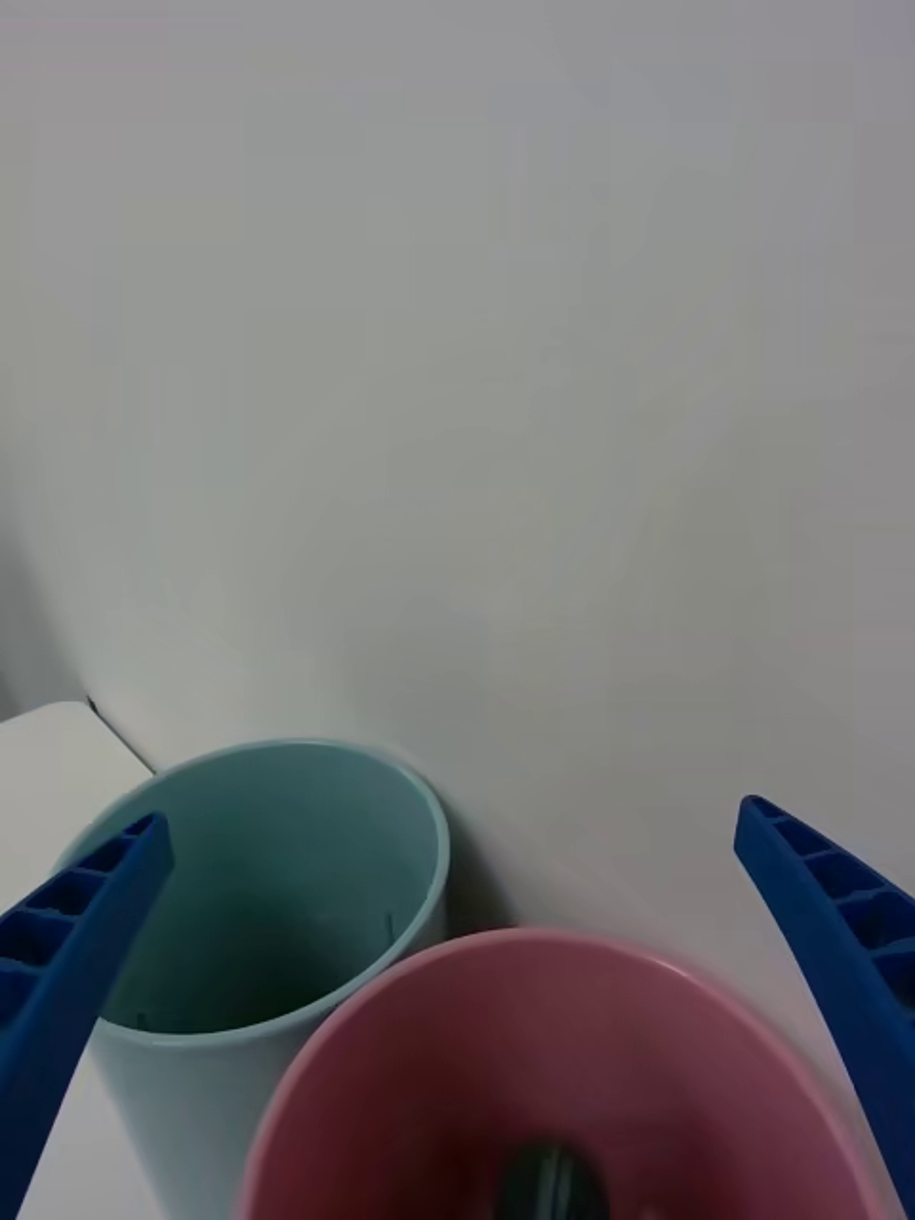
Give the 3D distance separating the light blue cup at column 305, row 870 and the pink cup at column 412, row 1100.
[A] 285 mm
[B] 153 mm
[B] 153 mm
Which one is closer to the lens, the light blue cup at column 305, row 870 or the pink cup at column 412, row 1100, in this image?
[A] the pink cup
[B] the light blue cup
[A] the pink cup
